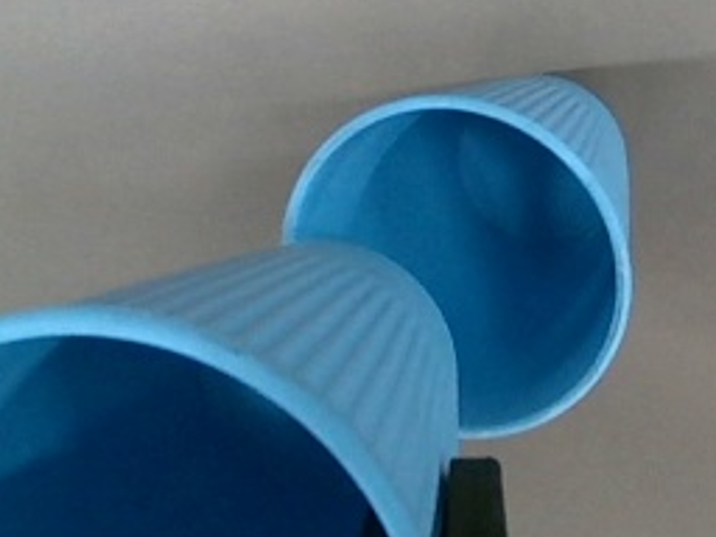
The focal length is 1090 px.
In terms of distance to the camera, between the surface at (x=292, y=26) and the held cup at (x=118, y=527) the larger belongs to the surface at (x=292, y=26).
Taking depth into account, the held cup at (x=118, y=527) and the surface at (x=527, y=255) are 6.6 in apart.
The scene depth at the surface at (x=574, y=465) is 14.8 in.
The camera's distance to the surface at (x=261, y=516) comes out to 8.7 in.
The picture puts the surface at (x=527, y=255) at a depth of 13.2 in.
